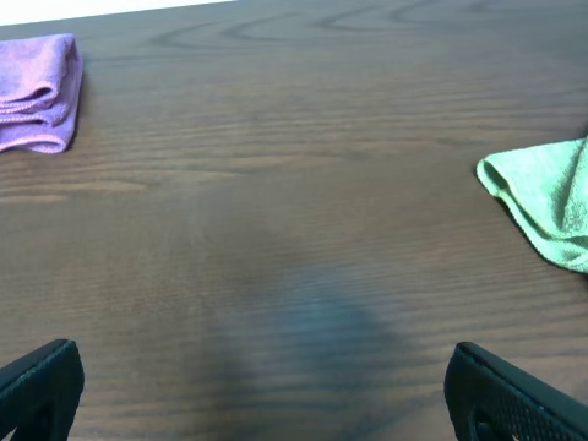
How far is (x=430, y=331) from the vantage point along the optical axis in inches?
9.27

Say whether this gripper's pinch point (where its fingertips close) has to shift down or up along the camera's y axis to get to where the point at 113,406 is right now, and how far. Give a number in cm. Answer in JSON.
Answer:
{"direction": "down", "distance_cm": 6.3}

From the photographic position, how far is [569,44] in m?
0.462

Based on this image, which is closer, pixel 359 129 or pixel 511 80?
pixel 359 129

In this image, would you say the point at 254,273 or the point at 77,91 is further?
the point at 77,91

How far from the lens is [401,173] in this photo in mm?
320

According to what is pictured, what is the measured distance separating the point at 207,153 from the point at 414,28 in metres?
0.315

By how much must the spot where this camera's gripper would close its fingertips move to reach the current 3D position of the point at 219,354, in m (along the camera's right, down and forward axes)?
(-0.033, 0.041, 0.126)

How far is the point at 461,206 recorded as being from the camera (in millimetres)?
300

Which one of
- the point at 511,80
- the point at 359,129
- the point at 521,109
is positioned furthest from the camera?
the point at 511,80

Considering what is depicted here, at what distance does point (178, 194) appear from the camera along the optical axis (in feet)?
0.982

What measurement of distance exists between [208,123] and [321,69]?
0.142 meters

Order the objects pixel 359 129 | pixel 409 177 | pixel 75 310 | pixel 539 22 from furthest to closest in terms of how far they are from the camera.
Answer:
1. pixel 539 22
2. pixel 359 129
3. pixel 409 177
4. pixel 75 310

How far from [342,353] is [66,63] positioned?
35.5cm

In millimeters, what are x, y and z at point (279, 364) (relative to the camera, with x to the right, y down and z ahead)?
(-8, 79, 219)

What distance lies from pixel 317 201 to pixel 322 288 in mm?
74

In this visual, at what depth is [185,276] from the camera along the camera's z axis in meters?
0.253

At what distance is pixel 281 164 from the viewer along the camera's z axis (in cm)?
32.3

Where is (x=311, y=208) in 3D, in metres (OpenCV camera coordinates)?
(0.012, -0.008, 0.293)

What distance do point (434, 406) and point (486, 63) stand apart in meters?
0.369

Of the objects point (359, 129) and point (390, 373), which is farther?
point (359, 129)

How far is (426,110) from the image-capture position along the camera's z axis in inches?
14.82

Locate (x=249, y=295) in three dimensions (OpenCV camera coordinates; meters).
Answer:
(-0.028, 0.047, 0.245)

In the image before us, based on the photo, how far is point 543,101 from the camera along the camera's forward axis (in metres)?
0.390

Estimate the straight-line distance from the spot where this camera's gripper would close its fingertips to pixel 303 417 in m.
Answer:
0.126

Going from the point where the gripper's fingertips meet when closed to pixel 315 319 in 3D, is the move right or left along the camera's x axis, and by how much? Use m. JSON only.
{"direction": "right", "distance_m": 0.021}
